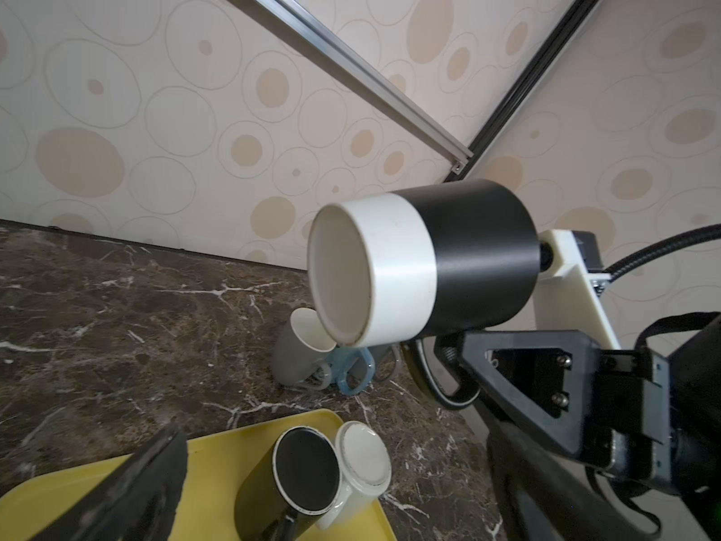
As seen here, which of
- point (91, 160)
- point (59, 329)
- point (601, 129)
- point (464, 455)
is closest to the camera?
point (59, 329)

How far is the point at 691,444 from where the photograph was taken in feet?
0.681

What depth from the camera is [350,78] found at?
0.561 metres

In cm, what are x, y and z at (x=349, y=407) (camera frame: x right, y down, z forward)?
(-2.1, 22.5, 53.2)

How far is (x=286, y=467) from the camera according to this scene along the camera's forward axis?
28.8 centimetres

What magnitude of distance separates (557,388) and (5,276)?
0.583m

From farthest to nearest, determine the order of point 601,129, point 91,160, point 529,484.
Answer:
point 601,129 > point 91,160 > point 529,484

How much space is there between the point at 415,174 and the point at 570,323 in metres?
0.641

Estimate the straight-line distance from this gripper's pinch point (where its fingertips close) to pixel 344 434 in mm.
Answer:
314

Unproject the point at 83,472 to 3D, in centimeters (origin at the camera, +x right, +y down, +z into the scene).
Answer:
(-25.7, 17.4, 26.0)

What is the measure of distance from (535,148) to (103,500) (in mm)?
886

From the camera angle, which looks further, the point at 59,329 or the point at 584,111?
the point at 584,111

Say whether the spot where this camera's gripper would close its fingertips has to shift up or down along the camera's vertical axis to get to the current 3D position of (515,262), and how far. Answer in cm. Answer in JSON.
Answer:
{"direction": "up", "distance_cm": 5.5}

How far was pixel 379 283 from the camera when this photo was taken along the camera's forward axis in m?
0.128

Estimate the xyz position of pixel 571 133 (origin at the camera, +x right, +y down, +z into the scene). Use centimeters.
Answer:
(45.6, -27.9, 70.0)

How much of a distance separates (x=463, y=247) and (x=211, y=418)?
38.0 cm

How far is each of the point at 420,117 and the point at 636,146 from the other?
40.9 cm

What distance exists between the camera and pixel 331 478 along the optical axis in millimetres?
307

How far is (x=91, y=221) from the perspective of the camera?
0.482 metres

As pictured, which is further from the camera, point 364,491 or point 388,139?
point 388,139

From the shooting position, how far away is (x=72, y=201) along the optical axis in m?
0.451

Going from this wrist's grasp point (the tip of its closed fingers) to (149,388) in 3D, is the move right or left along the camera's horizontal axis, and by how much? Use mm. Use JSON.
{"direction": "left", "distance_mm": 253}

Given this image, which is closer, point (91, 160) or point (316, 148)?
point (91, 160)

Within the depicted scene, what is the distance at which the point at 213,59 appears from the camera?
0.441m

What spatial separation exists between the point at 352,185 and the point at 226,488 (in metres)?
0.594

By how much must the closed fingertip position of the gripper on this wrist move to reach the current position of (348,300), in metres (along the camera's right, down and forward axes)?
(0.002, -0.038, 0.049)

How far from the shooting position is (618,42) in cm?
66.1
